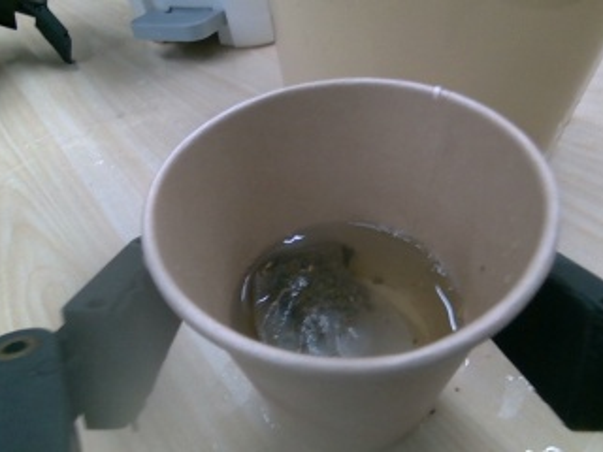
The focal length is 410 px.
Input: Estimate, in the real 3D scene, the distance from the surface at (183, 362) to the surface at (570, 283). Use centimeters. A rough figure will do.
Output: 12 centimeters
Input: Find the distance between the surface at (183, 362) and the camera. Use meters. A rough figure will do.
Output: 0.14 meters
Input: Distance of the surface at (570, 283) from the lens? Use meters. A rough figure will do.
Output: 0.07 meters
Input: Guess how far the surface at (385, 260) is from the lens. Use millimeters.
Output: 104 millimeters
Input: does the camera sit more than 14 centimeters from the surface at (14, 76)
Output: Yes
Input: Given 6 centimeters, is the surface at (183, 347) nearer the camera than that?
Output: No
